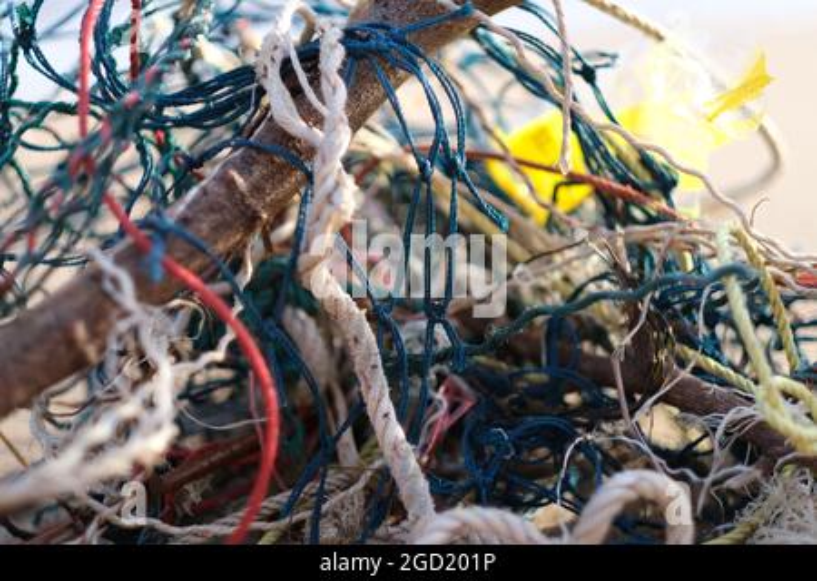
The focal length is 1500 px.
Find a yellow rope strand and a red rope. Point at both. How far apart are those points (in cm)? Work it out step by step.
Yellow rope strand: at (772, 298), depth ≈ 85.2 cm
Red rope: at (246, 351), depth ≈ 74.0 cm
Difference in the image plane ≈ 28.7 cm
Depth difference = 85.2 - 74.0 = 11.2 cm
Distance = √(difference in the image plane² + depth difference²) = √(28.7² + 11.2²) = 30.8 cm
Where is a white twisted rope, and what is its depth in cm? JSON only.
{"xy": [585, 525], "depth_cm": 73.3}
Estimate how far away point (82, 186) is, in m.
0.775
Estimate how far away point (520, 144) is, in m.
1.188
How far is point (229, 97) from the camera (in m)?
0.892
